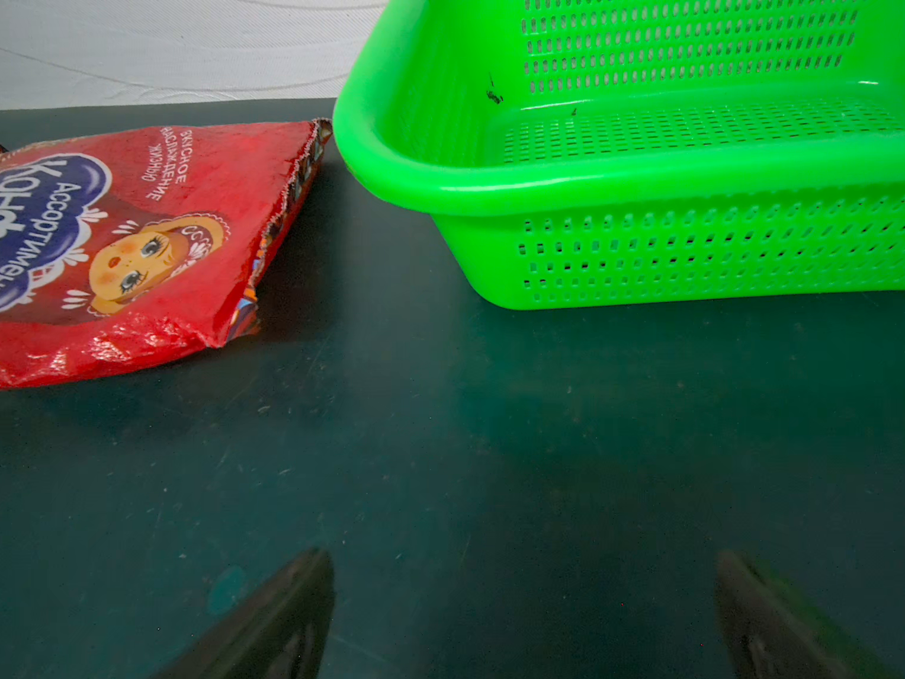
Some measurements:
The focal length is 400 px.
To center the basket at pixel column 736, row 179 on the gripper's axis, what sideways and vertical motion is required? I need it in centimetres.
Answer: right: 7.6, up: 7.5
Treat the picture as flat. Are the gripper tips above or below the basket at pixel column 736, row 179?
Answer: below
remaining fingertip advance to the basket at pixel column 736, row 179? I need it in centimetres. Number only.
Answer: 8.5
